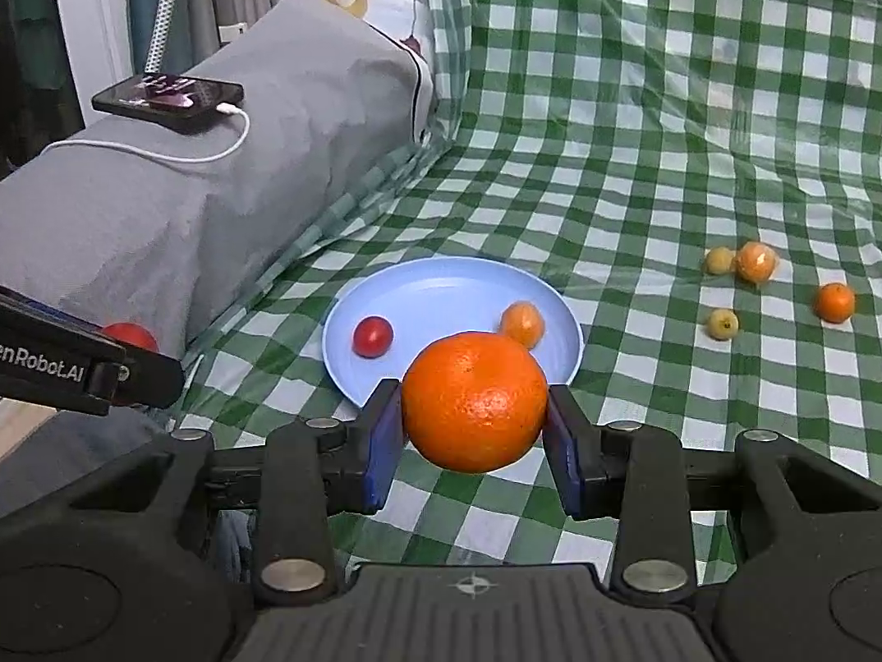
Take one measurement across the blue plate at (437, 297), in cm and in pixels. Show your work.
Physical size: about 19.7 cm
Edges: (322, 339), (572, 312)
Apparent size = sqrt((572 - 322)^2 + (339 - 312)^2) = 251 px
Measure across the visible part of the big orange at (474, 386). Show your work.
Physical size: about 3.2 cm
Edges: (474, 332), (474, 472)
Apparent size = 472 - 332 = 140 px
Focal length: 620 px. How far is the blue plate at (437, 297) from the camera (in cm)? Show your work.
Depth = focal length * physical size / apparent size = 620 * 19.7 / 251 = 48.7 cm
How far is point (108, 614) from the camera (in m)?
0.044
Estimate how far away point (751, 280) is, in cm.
54.1
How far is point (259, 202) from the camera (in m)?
0.506
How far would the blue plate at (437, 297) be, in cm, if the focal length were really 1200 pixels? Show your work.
Depth = focal length * physical size / apparent size = 1200 * 19.7 / 251 = 94.2 cm
